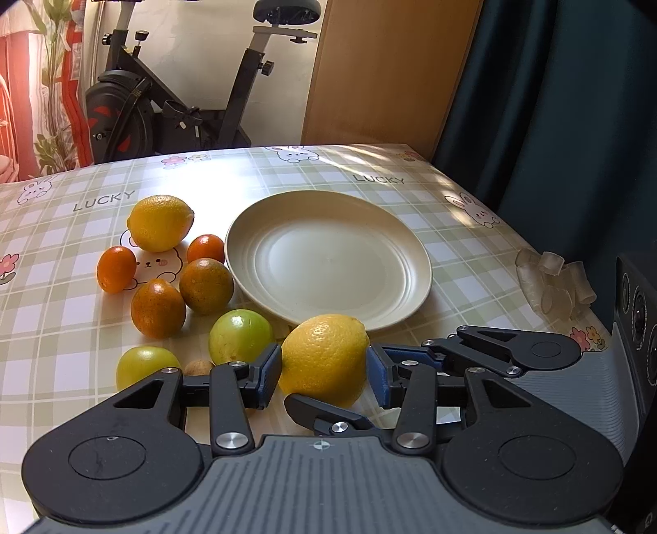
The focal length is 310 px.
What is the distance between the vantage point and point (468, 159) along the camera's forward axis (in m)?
0.574

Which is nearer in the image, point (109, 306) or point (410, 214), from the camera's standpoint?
point (109, 306)

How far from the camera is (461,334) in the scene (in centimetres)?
17.4

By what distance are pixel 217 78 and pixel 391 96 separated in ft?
2.973

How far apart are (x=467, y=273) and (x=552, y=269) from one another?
11.8cm

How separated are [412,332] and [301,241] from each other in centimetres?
13.9

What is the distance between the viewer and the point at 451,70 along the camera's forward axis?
496 millimetres

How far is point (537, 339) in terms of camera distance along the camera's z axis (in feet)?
0.476

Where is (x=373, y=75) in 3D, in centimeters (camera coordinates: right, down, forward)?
(10.7, -42.0, 53.4)

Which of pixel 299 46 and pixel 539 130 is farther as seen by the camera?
pixel 299 46

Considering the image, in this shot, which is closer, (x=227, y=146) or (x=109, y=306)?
(x=109, y=306)

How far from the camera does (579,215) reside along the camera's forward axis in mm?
345

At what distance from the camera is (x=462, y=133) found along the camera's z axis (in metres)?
0.565

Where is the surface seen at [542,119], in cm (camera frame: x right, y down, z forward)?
(36.1, -25.9, 35.5)

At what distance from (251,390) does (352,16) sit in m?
0.663

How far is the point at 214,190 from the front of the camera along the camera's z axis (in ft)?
1.187

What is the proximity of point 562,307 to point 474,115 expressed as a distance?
0.449m

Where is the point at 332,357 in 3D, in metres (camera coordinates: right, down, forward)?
(0.005, 0.038, 0.142)

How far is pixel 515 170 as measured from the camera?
1.445ft

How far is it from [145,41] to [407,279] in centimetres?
146.7

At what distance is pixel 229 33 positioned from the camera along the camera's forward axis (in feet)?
3.024

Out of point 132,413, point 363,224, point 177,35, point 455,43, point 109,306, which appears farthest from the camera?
point 177,35

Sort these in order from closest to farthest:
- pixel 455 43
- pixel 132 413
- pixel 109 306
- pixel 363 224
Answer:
pixel 132 413 → pixel 109 306 → pixel 363 224 → pixel 455 43
